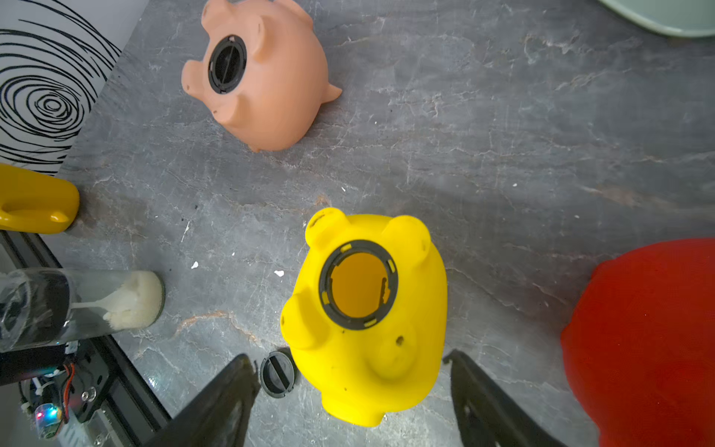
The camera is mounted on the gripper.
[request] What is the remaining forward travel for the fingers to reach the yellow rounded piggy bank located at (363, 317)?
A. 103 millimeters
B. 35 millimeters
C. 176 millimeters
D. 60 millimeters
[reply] B
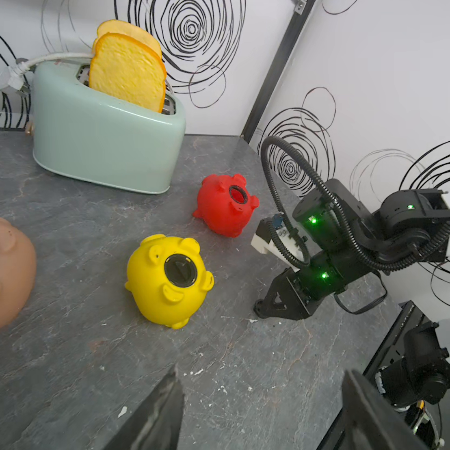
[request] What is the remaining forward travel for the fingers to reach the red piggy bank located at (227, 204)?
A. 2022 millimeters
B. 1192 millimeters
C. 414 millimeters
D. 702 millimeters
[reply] C
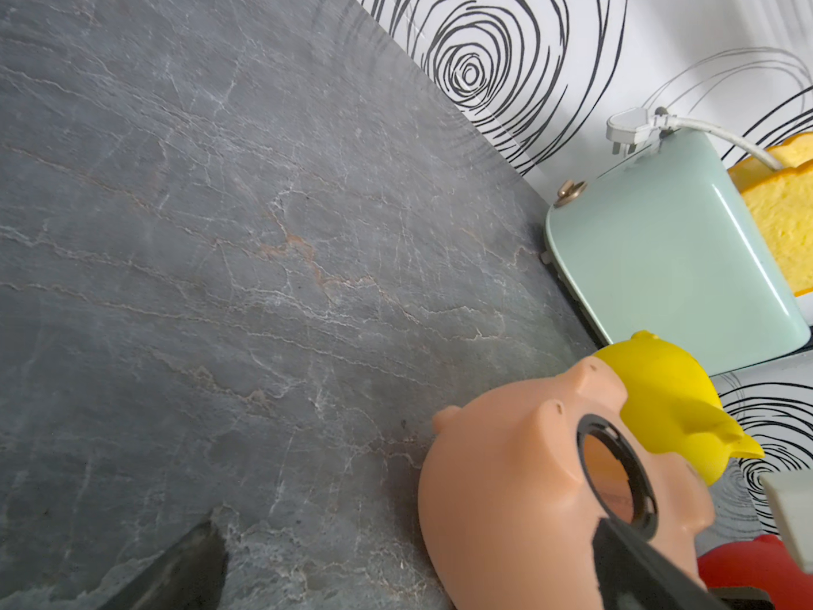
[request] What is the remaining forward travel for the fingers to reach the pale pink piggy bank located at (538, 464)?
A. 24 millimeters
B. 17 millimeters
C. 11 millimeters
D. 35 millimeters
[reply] D
